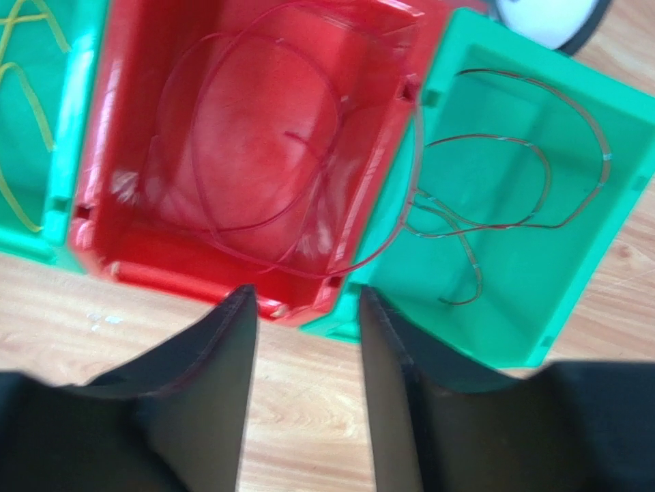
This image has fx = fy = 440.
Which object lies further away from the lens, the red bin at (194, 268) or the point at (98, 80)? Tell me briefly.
the red bin at (194, 268)

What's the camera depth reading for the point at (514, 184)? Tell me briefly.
27.8cm or so.

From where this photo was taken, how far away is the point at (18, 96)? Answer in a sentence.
The point at (18, 96) sits about 22.4cm away.

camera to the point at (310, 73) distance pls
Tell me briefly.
Maybe 24.2cm.

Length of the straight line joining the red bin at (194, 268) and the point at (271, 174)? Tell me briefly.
7.1cm

